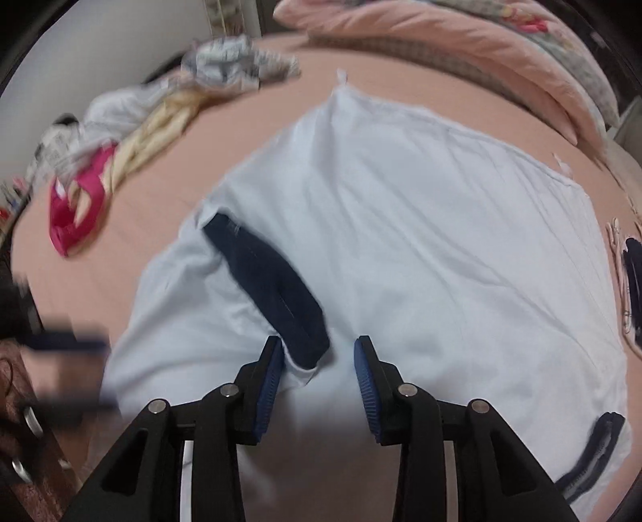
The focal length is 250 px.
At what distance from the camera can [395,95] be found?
26.9 cm

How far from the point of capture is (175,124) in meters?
0.22

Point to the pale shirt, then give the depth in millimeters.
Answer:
(401, 241), 145 millimeters

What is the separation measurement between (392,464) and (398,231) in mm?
132

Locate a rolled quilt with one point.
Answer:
(462, 44)

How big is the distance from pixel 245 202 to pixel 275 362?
10.6 centimetres

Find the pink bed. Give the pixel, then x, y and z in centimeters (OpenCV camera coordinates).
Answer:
[169,225], at (-12.2, -4.2, 17.0)

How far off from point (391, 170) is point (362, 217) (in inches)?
2.38

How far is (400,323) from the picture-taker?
0.390 ft

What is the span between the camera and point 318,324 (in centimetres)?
11.5

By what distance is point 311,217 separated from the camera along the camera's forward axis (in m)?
0.15

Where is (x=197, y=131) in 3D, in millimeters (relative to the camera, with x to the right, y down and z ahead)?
(-157, -185, 246)

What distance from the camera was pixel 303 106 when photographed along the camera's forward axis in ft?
0.83

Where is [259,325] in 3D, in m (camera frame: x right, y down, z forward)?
(-0.031, 0.024, 0.120)

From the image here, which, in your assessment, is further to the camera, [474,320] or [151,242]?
[151,242]

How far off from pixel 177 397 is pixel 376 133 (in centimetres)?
25.6

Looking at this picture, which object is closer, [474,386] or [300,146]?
[474,386]

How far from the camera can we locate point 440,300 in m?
0.12

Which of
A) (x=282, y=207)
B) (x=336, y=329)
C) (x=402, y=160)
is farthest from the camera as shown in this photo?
(x=402, y=160)

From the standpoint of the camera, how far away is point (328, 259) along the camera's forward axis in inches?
5.28
